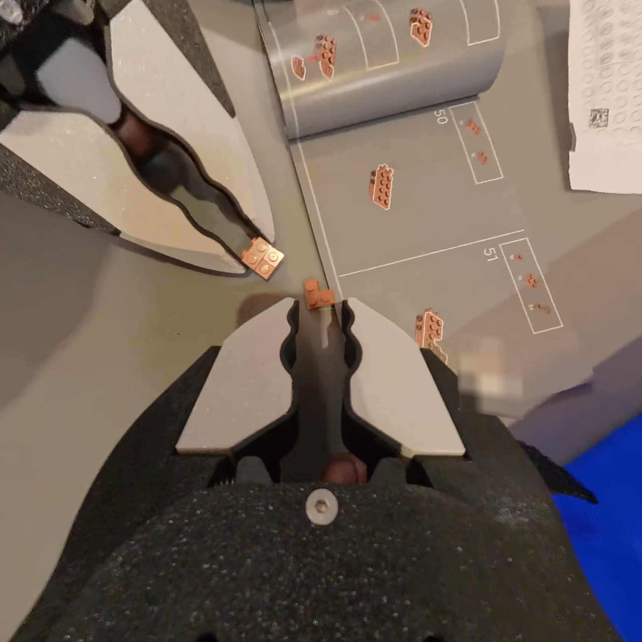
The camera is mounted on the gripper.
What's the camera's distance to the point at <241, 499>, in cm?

About 5.0 cm.

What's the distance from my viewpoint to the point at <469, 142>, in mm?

169 mm.

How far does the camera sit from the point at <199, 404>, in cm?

7.3 cm or so.

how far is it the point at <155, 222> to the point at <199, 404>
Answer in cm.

8.6 cm or so.

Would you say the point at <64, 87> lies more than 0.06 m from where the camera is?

Yes.

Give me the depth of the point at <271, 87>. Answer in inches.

Roughly 7.1 in from the viewpoint.

